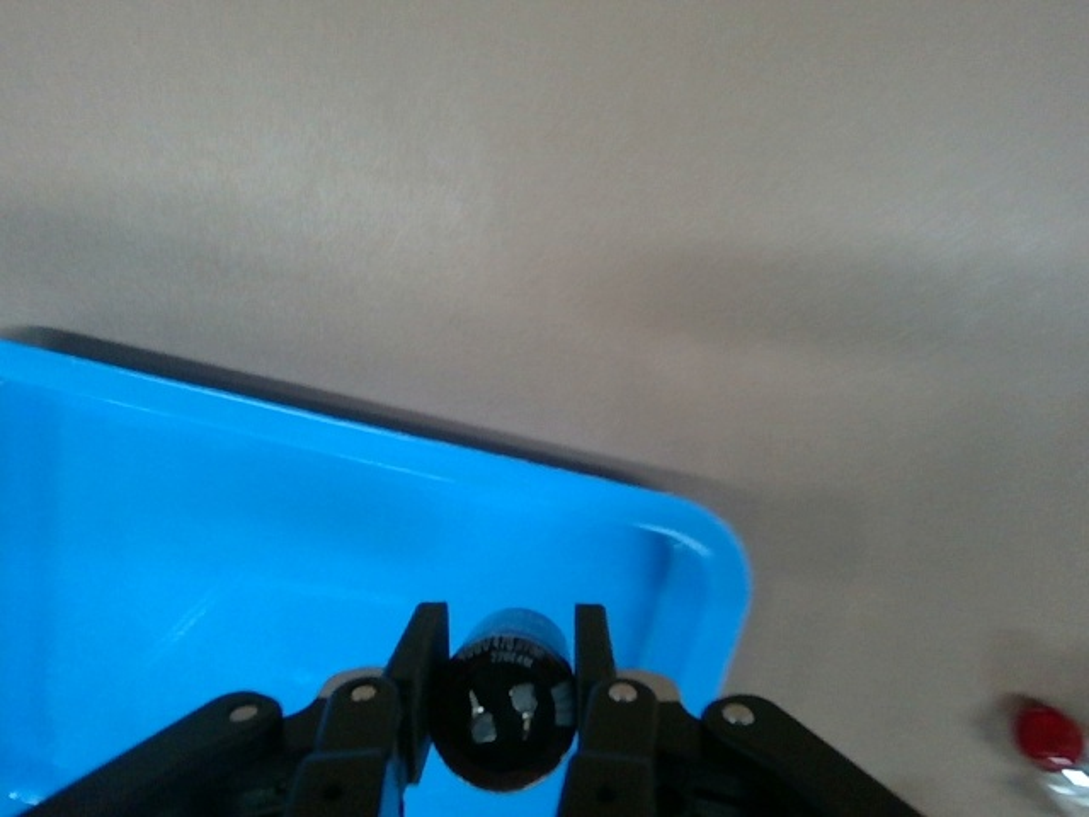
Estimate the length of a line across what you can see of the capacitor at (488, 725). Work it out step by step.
Real span ≈ 3.0 cm
Edge pixels: (448, 766), (563, 651)
Apparent span = √((563 - 448)² + (766 - 651)²) = 163 px
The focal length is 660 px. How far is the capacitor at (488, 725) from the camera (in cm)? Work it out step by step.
Depth = focal length × real span / apparent span = 660 × 3.0 / 163 = 12.1 cm
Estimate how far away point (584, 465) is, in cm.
26.1
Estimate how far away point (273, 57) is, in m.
0.23
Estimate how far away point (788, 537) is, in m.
0.26
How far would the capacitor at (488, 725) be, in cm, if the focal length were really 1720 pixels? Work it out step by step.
Depth = focal length × real span / apparent span = 1720 × 3.0 / 163 = 31.7 cm
